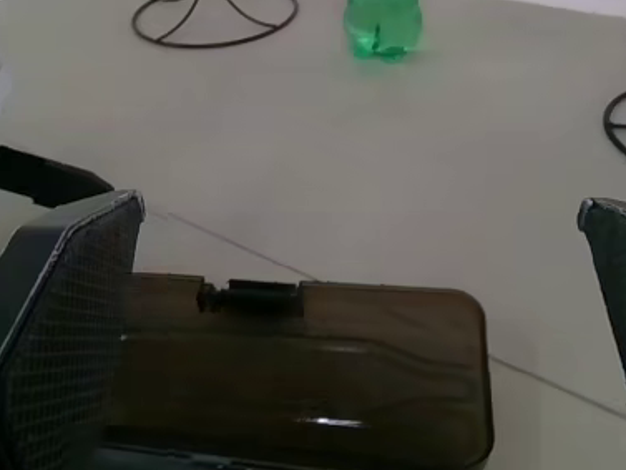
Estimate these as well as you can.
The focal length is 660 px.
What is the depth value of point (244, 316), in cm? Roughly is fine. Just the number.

31

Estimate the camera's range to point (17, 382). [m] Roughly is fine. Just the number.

0.06

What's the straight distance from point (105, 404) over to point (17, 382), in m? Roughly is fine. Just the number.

0.03

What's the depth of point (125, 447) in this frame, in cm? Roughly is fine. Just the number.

27

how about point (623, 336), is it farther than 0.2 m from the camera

no

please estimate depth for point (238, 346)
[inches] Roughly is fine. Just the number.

12

